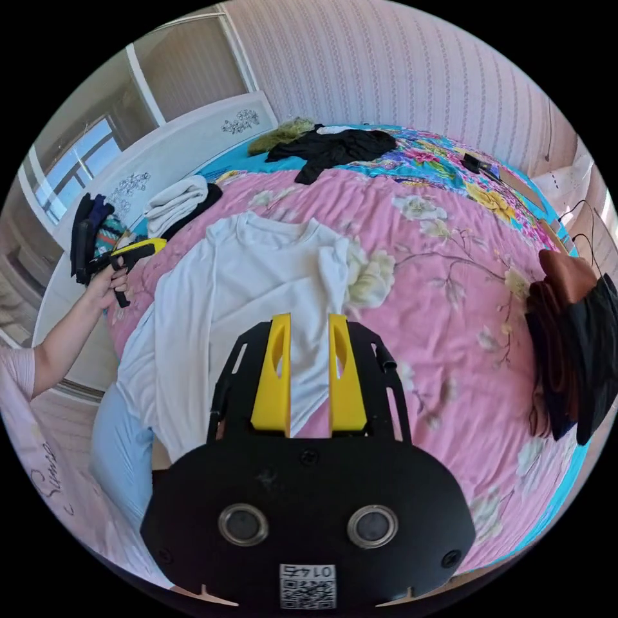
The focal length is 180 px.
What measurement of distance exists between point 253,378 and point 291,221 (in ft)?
1.322

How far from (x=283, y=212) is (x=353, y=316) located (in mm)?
330

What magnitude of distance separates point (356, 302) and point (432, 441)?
0.724ft

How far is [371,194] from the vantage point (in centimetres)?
37.3

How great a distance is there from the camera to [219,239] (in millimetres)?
407

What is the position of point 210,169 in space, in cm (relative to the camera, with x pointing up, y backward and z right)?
(98.1, -86.1, -66.5)

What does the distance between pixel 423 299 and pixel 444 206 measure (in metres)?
0.295

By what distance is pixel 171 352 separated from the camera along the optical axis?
28.2cm

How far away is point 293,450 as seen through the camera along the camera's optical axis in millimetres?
46

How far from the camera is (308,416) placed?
199 millimetres

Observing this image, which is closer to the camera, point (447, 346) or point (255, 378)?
point (255, 378)

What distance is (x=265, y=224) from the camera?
0.404 metres

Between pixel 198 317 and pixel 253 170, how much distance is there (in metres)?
0.744

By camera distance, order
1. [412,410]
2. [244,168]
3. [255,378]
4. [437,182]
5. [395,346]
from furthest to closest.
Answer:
[244,168]
[437,182]
[395,346]
[412,410]
[255,378]

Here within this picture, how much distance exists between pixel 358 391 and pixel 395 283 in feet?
0.803

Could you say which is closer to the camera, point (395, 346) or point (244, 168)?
point (395, 346)

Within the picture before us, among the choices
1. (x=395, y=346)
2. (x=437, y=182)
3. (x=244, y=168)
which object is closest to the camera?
(x=395, y=346)

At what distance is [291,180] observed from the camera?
1.626 feet

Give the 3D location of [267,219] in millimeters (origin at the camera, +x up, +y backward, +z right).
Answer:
(242, -411, -107)

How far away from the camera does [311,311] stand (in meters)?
0.265

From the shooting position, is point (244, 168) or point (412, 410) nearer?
point (412, 410)

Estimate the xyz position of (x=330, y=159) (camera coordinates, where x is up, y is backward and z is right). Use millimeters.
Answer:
(569, -508, 75)

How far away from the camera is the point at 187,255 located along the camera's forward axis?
39.2 cm
